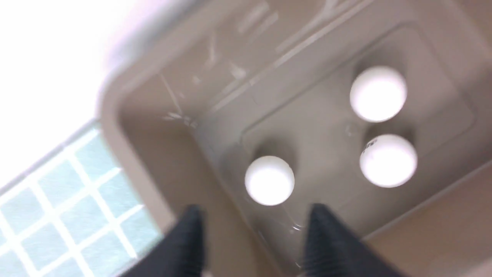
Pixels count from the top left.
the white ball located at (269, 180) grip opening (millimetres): 37
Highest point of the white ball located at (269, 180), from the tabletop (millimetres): 35
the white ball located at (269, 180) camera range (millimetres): 257
